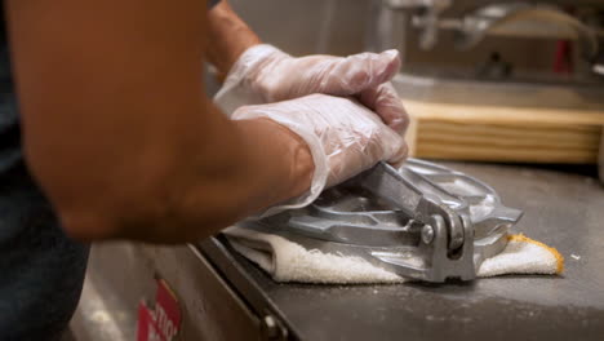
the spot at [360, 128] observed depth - 95 cm
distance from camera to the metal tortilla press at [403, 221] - 94 cm
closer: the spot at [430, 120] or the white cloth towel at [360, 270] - the white cloth towel at [360, 270]
